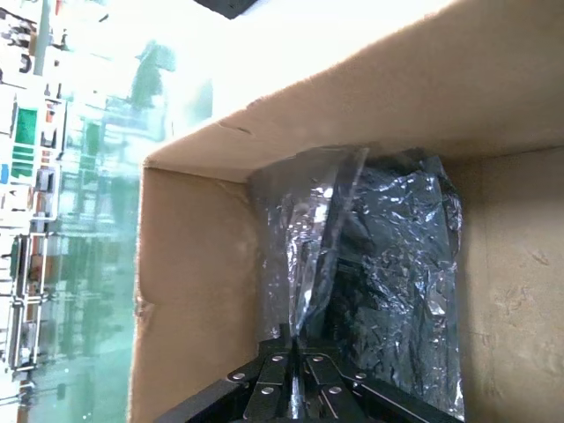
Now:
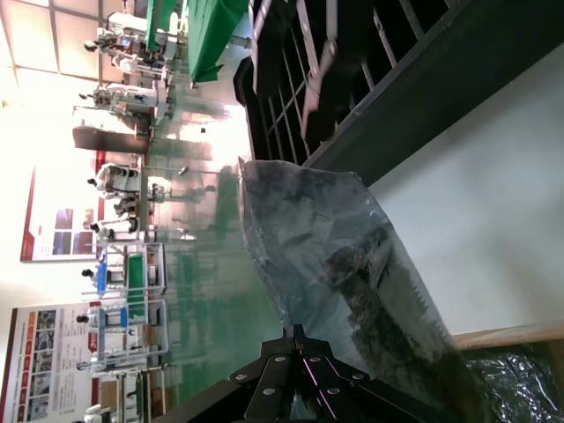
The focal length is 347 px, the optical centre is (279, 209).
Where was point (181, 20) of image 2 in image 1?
out of view
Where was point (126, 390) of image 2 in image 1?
[1, 251]
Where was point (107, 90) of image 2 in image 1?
out of view
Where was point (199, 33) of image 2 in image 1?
out of view
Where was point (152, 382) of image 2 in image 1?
[33, 249]
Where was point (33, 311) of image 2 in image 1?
out of view
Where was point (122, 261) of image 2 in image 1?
[10, 109]
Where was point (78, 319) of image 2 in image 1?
out of view
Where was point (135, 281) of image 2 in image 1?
[24, 137]
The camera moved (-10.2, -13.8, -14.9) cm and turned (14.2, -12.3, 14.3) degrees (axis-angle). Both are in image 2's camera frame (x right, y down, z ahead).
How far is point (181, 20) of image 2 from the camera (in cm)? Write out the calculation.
In image 1: out of view, so can't triangulate
Depth by eye ≈ 466.6 cm
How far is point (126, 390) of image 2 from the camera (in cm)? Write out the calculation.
In image 1: (1, 251)
Lens distortion: small
With the camera's turn undone = (1, 251) rotated by (-14.2, 12.3, -14.3) degrees = (117, 387)
Disparity in x = 117 - 126 = -9 px, too small to triangulate
Depth by eye ≈ 541.1 cm
